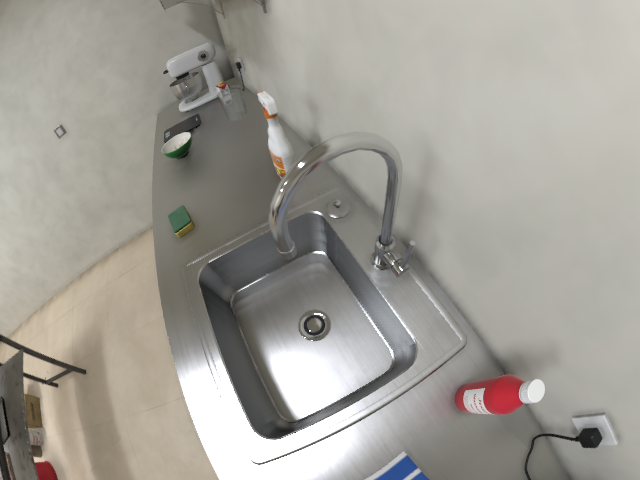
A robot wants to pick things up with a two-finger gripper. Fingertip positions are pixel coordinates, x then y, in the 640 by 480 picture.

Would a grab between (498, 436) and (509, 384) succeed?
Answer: No

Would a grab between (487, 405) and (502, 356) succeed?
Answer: No

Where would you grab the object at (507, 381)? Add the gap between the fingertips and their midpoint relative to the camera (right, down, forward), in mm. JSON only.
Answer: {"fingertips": [[517, 418], [522, 367]], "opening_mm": 71, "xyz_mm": [261, 199, 217]}

